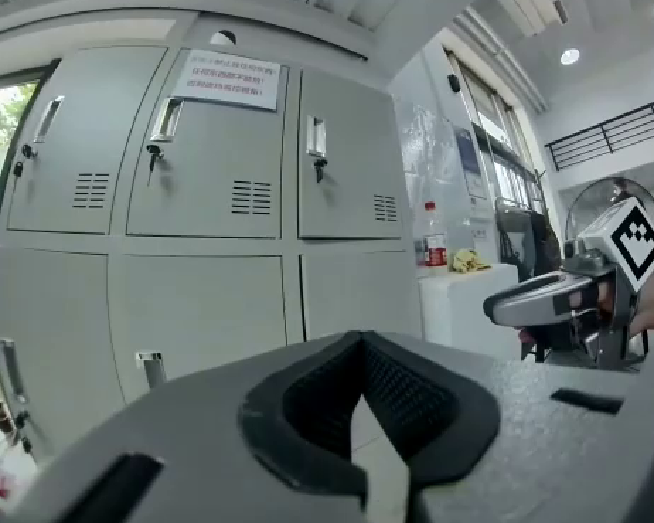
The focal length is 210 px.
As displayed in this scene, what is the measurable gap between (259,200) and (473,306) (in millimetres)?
584

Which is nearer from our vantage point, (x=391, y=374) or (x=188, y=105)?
(x=391, y=374)

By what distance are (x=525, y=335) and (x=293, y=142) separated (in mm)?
497

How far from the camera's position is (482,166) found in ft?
4.964

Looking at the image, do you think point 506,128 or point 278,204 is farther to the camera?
point 506,128

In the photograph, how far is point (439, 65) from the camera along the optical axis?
149.3 cm

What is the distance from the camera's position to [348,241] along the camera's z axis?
43.4 cm

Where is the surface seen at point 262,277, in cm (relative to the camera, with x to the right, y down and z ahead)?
(-11.0, 2.8, 36.9)

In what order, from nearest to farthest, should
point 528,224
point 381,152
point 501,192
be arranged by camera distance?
1. point 381,152
2. point 528,224
3. point 501,192

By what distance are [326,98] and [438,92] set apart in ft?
5.793

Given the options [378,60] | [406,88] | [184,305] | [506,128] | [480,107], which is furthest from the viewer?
[506,128]

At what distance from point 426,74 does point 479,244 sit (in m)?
1.625

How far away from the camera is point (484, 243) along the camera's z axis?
4.709 ft

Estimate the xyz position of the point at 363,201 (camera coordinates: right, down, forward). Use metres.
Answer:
(0.078, -0.130, 0.450)

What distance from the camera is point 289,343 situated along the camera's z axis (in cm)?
37.9

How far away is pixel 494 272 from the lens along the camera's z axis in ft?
1.862

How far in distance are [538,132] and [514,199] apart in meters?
3.547

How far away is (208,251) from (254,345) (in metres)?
0.171

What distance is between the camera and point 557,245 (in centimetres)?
118.0

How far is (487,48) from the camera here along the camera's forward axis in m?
2.160

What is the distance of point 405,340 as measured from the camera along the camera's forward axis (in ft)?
0.325

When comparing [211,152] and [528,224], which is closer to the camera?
[211,152]

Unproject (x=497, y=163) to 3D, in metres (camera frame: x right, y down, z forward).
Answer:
(2.505, -1.391, 2.335)
